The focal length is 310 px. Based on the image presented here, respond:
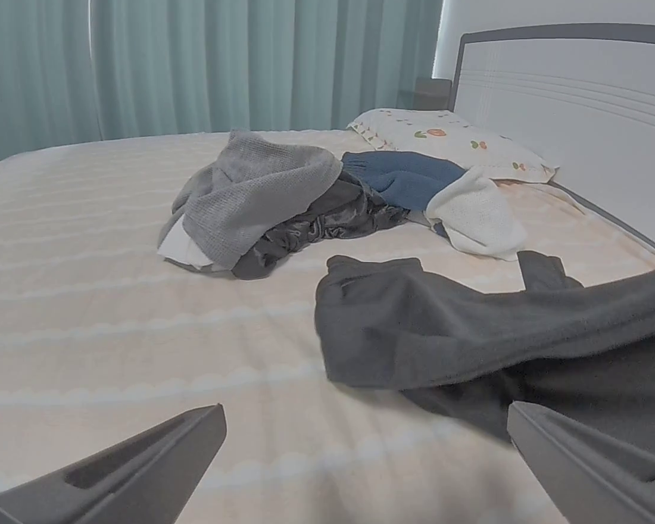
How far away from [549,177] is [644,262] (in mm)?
359

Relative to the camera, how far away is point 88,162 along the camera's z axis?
0.790m

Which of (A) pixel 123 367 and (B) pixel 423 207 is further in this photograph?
(B) pixel 423 207

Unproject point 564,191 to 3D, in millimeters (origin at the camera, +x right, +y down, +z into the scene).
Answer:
(597, -182, 636)

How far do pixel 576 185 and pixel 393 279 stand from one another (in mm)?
660

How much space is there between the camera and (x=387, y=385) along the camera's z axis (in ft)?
0.661

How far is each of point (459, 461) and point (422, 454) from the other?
2.6 cm

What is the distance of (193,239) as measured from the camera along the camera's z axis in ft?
1.085

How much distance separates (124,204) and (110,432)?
458 millimetres

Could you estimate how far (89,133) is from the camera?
1337 millimetres

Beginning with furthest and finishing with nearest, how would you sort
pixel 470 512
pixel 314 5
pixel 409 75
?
pixel 409 75
pixel 314 5
pixel 470 512

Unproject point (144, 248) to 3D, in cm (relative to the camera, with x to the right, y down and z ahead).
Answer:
(-25.0, -1.8, 39.4)

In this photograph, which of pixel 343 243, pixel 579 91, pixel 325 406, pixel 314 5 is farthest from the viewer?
pixel 314 5

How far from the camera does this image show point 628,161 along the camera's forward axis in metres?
0.445

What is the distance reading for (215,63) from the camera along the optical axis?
126.5 centimetres

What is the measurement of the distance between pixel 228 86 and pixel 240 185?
4.260 ft

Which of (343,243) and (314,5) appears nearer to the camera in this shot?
(343,243)

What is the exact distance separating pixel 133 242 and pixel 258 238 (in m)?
0.210

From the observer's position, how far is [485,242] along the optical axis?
377 mm

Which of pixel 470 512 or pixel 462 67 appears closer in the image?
pixel 470 512

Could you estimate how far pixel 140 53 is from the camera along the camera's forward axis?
3.865 feet

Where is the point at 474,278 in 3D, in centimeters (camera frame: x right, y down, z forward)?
(18.1, 2.1, 35.5)

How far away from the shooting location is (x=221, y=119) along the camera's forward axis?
1414 millimetres
